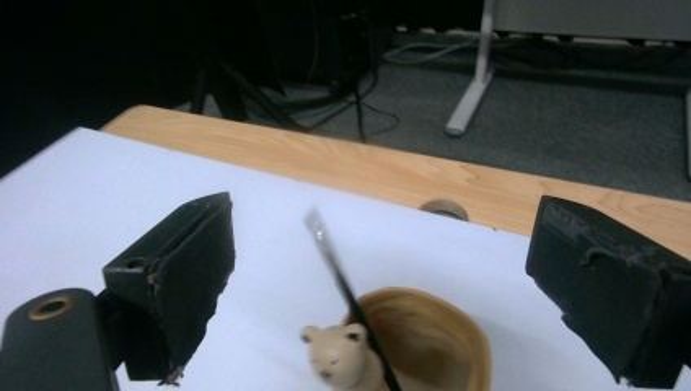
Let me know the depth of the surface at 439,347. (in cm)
~20.1 cm

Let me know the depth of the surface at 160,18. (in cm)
~123.1 cm

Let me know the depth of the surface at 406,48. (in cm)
~190.0 cm

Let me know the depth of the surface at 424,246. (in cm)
~30.5 cm

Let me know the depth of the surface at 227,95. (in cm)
~152.4 cm

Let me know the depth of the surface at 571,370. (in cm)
~22.5 cm

